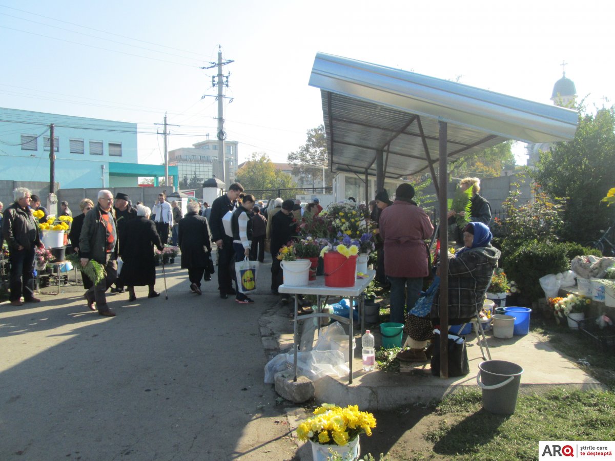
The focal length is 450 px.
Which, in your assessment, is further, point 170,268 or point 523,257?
point 170,268

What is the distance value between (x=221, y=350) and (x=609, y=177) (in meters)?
7.66

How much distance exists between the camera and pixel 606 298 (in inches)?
208

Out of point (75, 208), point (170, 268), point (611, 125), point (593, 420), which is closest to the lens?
point (593, 420)

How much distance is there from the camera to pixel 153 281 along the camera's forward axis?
7992mm

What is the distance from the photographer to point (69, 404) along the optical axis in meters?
3.97

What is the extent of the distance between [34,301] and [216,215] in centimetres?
358

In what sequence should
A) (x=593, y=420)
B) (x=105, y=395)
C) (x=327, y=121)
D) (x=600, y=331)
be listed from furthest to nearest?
(x=327, y=121), (x=600, y=331), (x=105, y=395), (x=593, y=420)

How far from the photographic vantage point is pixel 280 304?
771 cm

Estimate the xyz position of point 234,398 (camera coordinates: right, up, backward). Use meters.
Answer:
(-0.67, -1.55, -4.14)

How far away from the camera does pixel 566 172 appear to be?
8.72 m

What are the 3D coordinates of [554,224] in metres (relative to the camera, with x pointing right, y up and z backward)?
(4.23, 0.11, -7.73)

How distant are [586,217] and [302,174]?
50758mm

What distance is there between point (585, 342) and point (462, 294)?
2254 mm

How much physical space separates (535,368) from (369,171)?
8.54m

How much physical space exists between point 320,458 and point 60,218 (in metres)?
8.46

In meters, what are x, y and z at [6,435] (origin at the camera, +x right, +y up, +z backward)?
(-2.31, -1.57, -3.46)

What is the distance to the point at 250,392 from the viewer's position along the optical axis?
4.30 meters

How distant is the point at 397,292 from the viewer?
5.16 metres

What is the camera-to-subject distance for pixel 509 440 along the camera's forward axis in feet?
10.3

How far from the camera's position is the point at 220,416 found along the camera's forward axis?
3814mm

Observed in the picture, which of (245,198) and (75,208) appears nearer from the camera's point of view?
(245,198)

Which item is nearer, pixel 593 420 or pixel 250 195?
pixel 593 420
